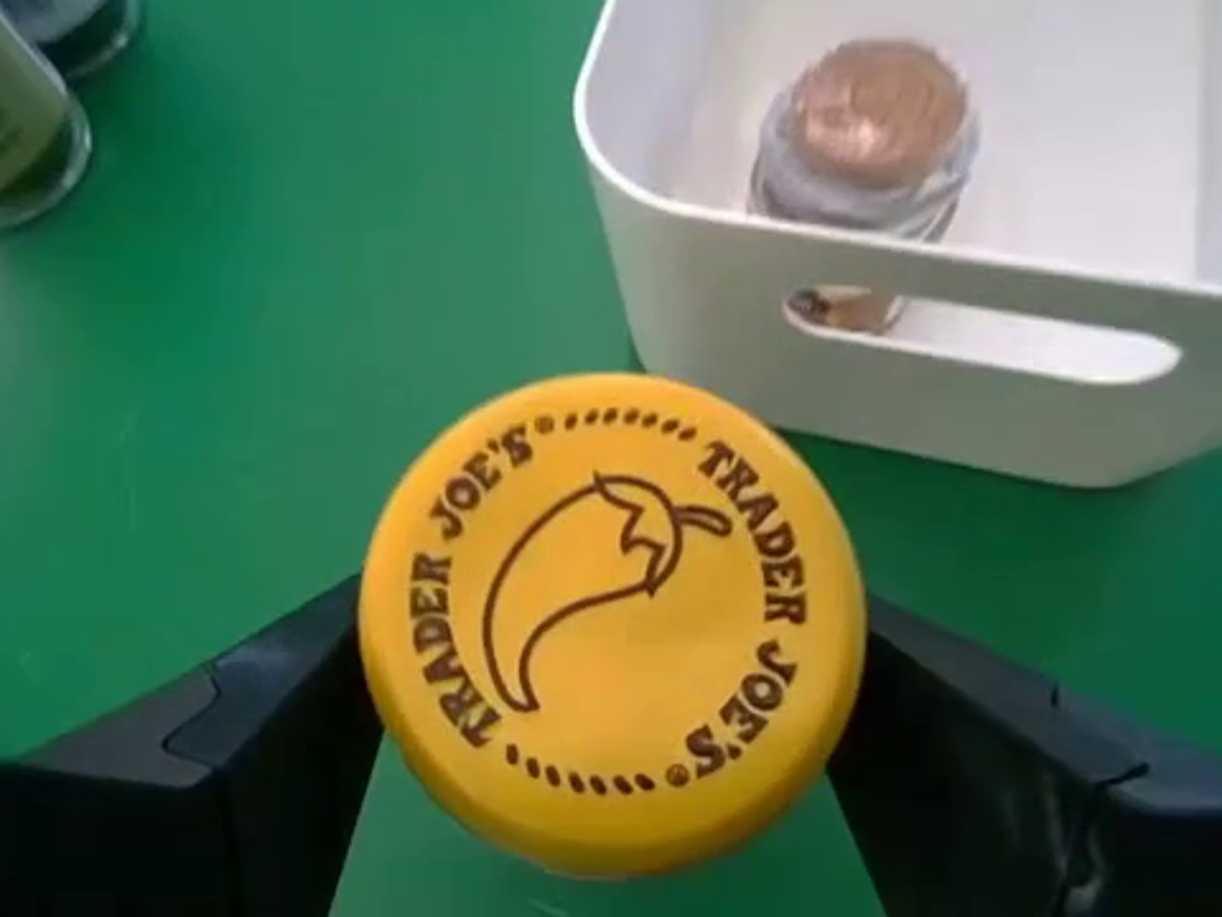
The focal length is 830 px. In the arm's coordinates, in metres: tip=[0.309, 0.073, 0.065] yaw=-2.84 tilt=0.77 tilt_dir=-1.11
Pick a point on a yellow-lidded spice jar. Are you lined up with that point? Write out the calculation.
Yellow-lidded spice jar: at (612, 620)
Spot straight below the gripper: (587, 610)
Offset right in the image ≈ 0.005 m
Offset up in the image ≈ -0.009 m
Image right, in the arm's axes = (cos(yaw), sin(yaw)) = (cos(-2.84), sin(-2.84)) = (-0.955, -0.297)
Image up, in the arm's axes = (-sin(yaw), cos(yaw)) = (0.297, -0.955)
Move = offset right × image right + offset up × image up = 0.005 × (-0.955, -0.297) + (-0.009) × (0.297, -0.955) = (-0.007, 0.007) m
Target = tip + move = (0.309, 0.073) + (-0.007, 0.007) = (0.302, 0.080) m
Length of the move = √((-0.007)² + 0.007²) = 0.010 m
Lined up (within 0.02 m)? 0.010 < 0.02, so yes
